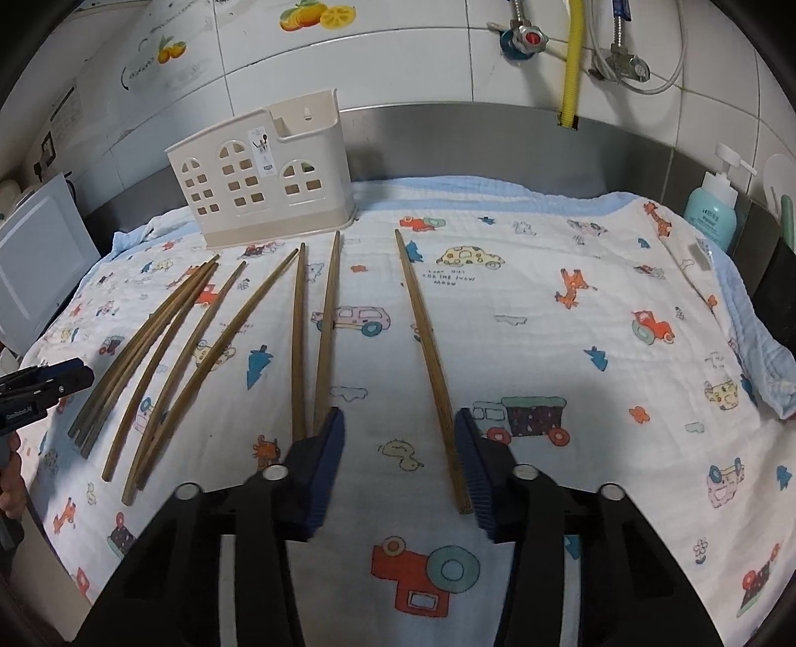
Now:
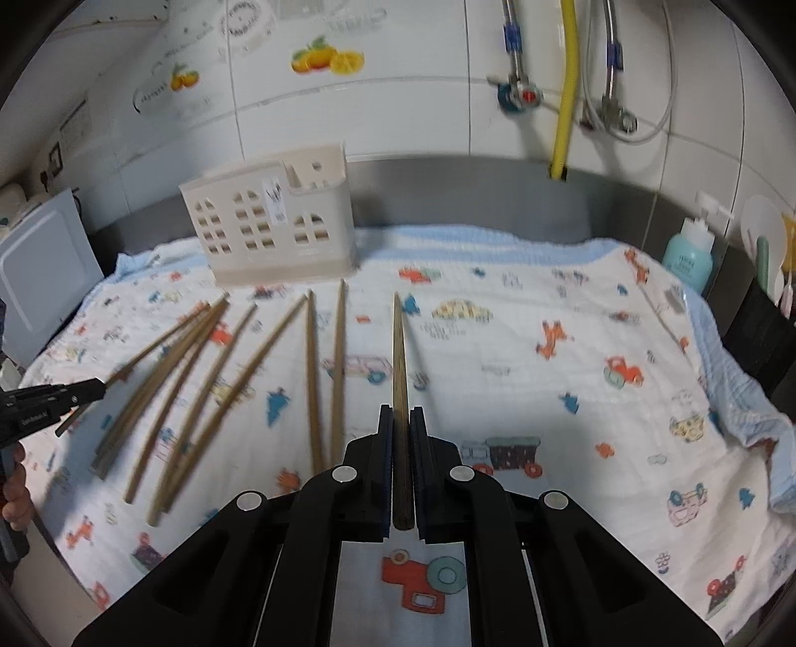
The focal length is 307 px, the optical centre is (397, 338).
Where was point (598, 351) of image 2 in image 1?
[623, 303]
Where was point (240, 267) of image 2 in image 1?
[230, 226]
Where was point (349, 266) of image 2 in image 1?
[346, 218]
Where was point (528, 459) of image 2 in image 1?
[553, 423]
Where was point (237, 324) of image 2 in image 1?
[224, 283]
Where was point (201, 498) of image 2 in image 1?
[175, 472]
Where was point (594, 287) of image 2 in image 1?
[613, 239]
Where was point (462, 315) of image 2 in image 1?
[471, 262]
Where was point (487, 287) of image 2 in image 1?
[497, 234]
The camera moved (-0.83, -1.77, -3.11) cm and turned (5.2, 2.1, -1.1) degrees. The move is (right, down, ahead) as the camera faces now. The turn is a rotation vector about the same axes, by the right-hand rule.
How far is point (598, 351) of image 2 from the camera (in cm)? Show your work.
Match in image 1: (623, 303)
Lens distortion: too large to triangulate
Depth by eye ≈ 22.7 cm
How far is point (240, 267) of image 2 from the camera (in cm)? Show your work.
Match in image 1: (230, 226)
Lens distortion: too large to triangulate
Depth by eye ≈ 32.4 cm
